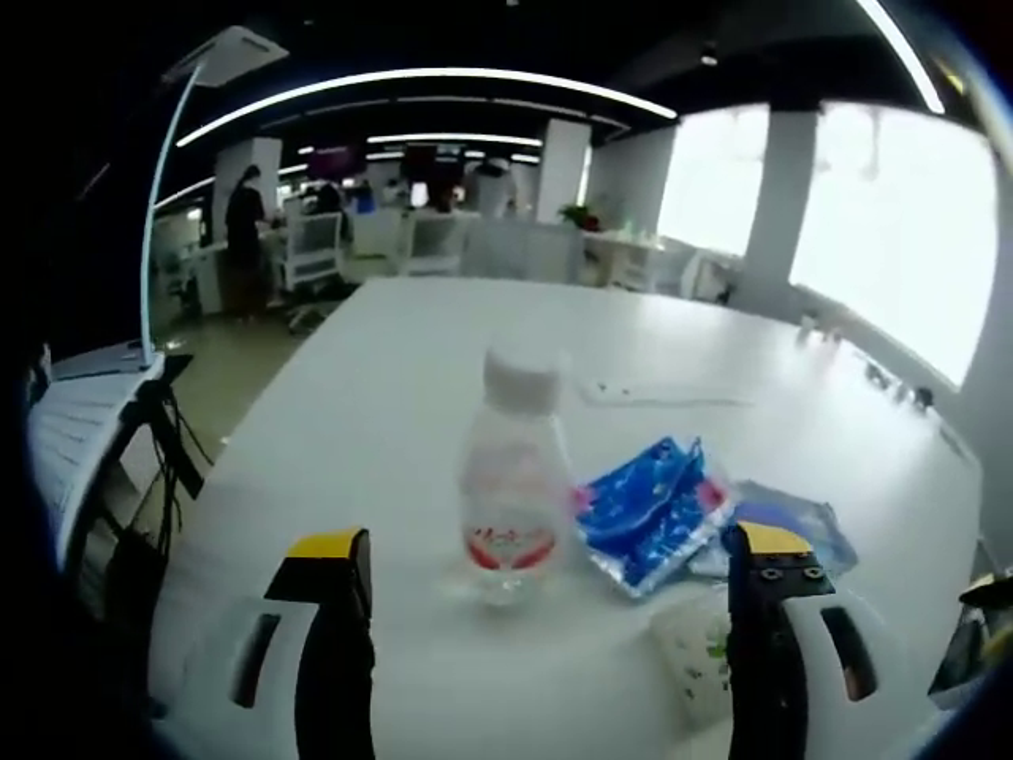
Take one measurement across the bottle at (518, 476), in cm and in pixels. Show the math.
True span ≈ 4.8 cm
Endpoints: (461, 476), (570, 476)
Span in pixels = 570 - 461 = 109 px
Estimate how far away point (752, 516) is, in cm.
26.3
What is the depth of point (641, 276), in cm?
291.7
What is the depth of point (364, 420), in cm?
34.0
